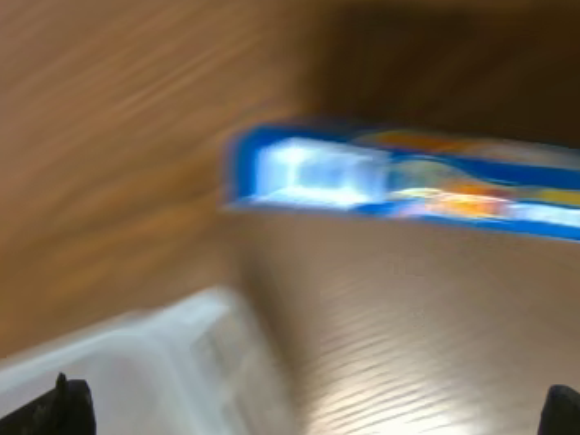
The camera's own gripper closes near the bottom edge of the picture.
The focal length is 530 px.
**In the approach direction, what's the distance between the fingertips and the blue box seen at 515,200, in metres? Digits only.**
0.079

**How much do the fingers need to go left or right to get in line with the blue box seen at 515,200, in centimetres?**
right: 6.0

